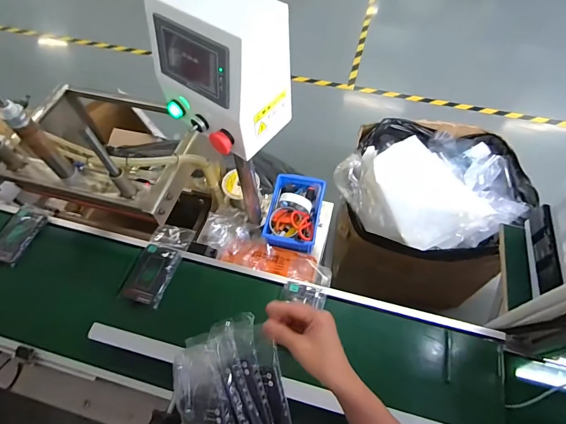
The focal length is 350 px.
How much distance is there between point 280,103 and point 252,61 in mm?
116

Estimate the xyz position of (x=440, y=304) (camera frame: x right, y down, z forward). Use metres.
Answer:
(0.643, 0.377, 1.429)

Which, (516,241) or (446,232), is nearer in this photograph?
(516,241)

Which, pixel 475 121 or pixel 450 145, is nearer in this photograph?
pixel 450 145

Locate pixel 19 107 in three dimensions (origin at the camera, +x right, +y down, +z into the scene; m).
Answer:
(-0.417, -0.165, 0.573)

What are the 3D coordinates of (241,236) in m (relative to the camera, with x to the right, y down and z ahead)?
(-0.107, 0.064, 0.916)

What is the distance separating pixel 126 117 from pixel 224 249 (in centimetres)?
108.9

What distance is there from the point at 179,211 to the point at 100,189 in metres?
0.525

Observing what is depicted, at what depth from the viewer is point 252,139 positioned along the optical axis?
0.556m

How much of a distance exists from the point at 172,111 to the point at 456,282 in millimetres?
1203

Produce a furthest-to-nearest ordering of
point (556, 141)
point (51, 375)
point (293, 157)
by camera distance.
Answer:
point (293, 157) > point (556, 141) > point (51, 375)

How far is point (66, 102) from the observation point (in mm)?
850

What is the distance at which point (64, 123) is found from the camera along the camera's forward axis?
861mm

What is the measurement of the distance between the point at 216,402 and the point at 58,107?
2.503 ft

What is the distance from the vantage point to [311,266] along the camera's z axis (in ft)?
2.897

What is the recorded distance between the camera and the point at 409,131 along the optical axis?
125.9 centimetres

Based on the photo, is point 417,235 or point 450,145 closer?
point 417,235

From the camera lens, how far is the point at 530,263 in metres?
0.862

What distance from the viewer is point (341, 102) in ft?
7.493

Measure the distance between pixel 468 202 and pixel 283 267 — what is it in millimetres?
619

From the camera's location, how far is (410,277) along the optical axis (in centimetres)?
140.6

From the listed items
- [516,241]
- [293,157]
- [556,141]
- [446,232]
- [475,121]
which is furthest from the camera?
[293,157]

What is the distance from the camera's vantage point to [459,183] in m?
1.112
